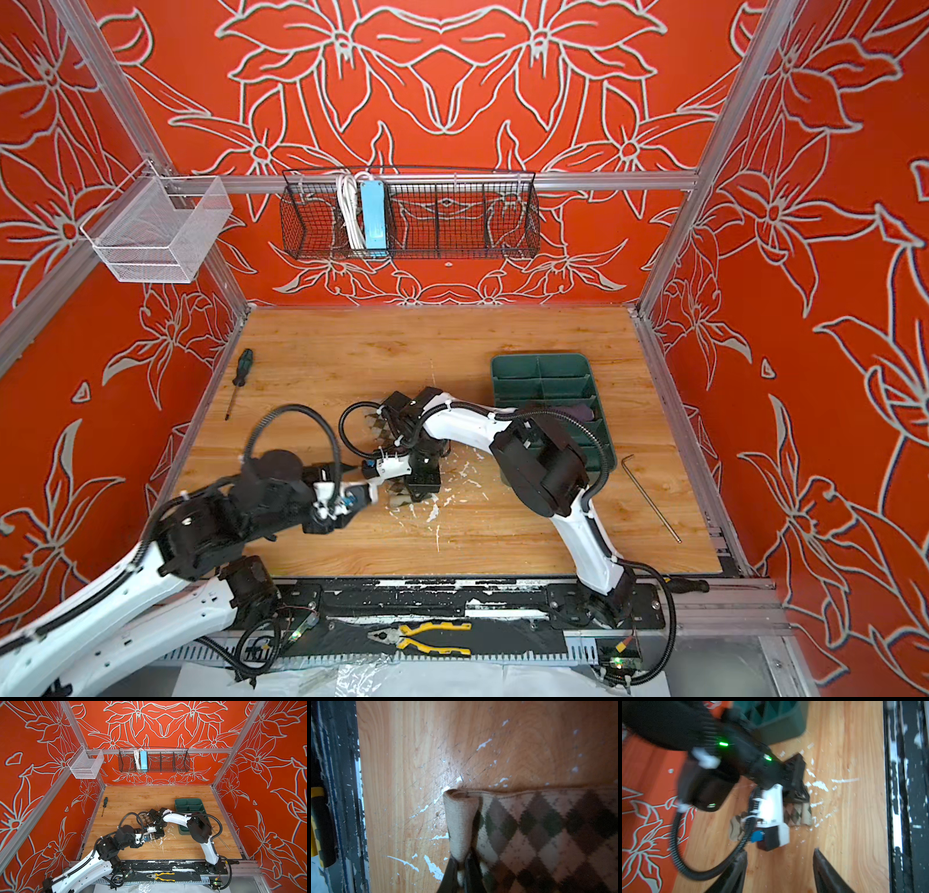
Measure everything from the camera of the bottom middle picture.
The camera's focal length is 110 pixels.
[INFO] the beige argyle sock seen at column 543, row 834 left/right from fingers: Right by 5.5 centimetres
